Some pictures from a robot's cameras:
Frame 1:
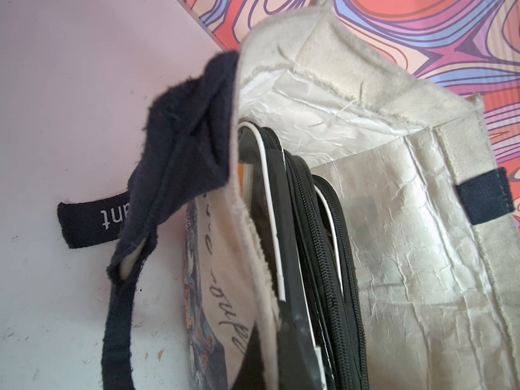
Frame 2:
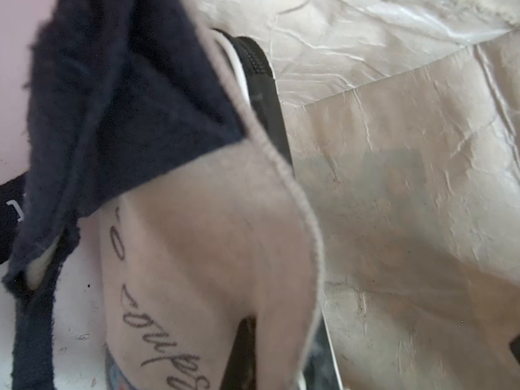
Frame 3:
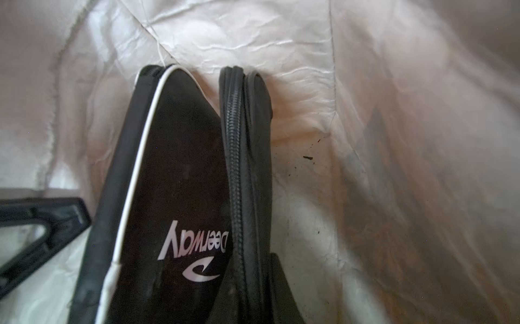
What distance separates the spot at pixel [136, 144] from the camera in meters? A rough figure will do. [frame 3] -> 0.10
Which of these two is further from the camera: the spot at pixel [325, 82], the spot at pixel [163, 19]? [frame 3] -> spot at pixel [325, 82]
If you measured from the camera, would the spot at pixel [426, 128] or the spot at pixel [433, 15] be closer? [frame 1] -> spot at pixel [426, 128]
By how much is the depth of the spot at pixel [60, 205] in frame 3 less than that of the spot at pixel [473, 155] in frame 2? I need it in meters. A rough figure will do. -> 0.11
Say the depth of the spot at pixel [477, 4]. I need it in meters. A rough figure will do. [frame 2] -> 0.12
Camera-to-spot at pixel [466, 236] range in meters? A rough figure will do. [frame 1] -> 0.18
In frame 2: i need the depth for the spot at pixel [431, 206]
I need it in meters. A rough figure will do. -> 0.24
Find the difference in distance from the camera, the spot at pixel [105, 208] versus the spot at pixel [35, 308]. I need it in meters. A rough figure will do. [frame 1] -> 0.04
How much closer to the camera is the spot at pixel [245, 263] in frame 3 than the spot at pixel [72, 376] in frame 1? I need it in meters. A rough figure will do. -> 0.10
